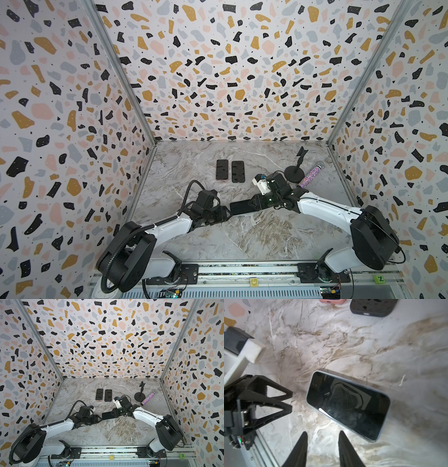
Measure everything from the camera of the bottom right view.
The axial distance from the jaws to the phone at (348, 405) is 0.068 metres.
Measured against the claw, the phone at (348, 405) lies right.
